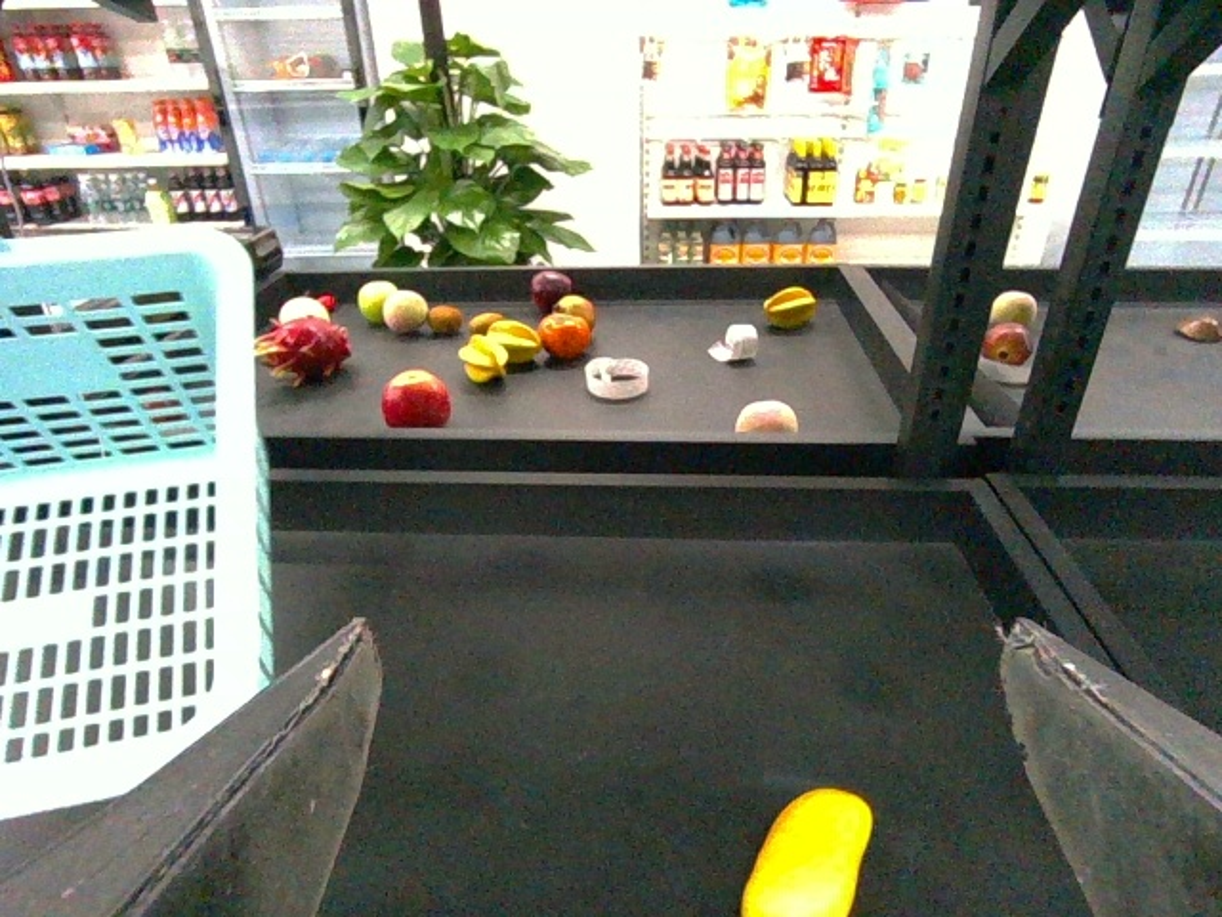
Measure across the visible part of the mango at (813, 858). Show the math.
Physical span ≈ 6.3 cm
Opposite edges: (763, 845), (861, 871)
Span in the image = √((861 - 763)² + (871 - 845)²) = 101 px
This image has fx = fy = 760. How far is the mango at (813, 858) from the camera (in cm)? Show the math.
Depth = focal length · physical span / span in the image = 760 · 6.3 / 101 = 47.4 cm
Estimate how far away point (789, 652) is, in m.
0.688
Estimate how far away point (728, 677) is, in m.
0.665
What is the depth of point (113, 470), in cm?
48.9
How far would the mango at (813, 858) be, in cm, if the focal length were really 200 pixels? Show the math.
Depth = focal length · physical span / span in the image = 200 · 6.3 / 101 = 12.5 cm
